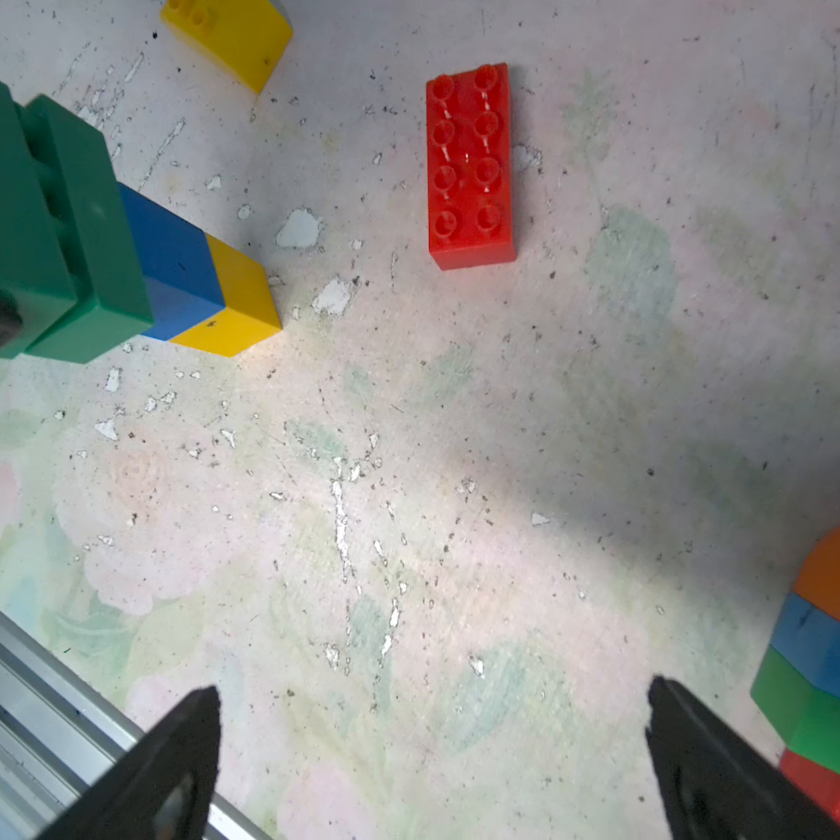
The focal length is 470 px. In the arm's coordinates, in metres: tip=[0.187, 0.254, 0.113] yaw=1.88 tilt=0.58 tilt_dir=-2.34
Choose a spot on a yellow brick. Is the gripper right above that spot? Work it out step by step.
Yellow brick: pixel (227, 334)
Where the gripper would land: (499, 579)
Gap right in the picture ≈ -0.115 m
Gap up in the picture ≈ 0.094 m
Picture right, in the arm's axes = (cos(yaw), sin(yaw)) = (cos(1.88), sin(1.88)) = (-0.304, 0.953)
Picture up, in the arm's axes = (-sin(yaw), cos(yaw)) = (-0.953, -0.304)
Move = gap right × picture right + gap up × picture up = -0.115 × (-0.304, 0.953) + 0.094 × (-0.953, -0.304) = (-0.055, -0.138) m
Goal = tip + move = (0.187, 0.254) + (-0.055, -0.138) = (0.132, 0.116) m
Length of the move = √((-0.055)² + (-0.138)²) = 0.149 m
Lined up (within 0.02 m)? 0.149 ≥ 0.02, so no
